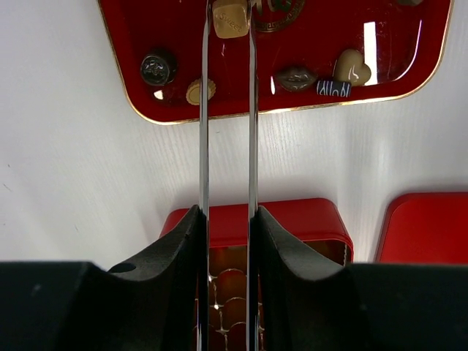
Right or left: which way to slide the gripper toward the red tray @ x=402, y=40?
right
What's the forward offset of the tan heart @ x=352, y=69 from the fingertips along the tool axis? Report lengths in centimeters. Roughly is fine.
12 centimeters
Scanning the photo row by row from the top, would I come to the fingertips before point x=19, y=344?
yes
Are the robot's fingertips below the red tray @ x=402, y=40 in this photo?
yes
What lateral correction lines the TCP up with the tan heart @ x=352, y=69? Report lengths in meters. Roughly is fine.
right: 0.09 meters
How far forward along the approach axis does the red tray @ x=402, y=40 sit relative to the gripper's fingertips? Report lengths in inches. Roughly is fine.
5 inches
